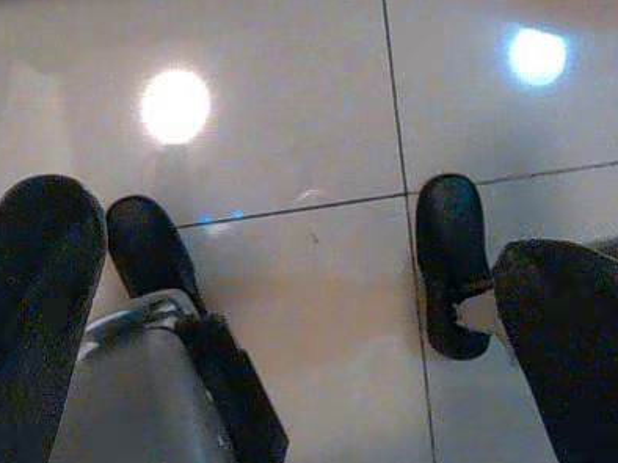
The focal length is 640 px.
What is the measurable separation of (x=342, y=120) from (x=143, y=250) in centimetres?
23.3

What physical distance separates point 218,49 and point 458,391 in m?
0.43

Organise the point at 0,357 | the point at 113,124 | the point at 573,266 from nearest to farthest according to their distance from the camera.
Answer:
the point at 0,357, the point at 573,266, the point at 113,124

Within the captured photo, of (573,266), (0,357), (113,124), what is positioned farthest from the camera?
(113,124)

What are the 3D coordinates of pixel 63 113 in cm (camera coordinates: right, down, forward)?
(-23.5, -11.2, 58.9)

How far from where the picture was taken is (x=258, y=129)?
625mm

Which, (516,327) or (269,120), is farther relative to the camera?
(269,120)

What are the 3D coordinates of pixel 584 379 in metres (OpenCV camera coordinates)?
(0.036, 0.019, 0.089)

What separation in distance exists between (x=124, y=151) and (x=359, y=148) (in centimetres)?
23.2

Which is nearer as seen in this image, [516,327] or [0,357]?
[0,357]

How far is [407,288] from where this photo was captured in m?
0.68

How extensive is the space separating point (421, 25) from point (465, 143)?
0.13 m

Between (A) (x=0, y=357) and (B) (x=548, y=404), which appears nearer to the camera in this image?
(A) (x=0, y=357)

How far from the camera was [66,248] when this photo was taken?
0.08 m

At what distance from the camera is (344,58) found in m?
0.63

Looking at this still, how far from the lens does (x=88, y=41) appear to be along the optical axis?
58.2cm

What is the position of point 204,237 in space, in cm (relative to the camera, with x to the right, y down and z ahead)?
(-10.4, 0.6, 63.2)

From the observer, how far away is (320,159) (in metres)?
0.64

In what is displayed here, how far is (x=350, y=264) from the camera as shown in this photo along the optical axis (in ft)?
2.17

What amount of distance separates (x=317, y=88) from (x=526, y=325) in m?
0.55

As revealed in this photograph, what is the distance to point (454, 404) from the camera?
0.70 metres

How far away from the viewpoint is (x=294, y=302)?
65.8 cm

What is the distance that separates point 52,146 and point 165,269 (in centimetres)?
16.0
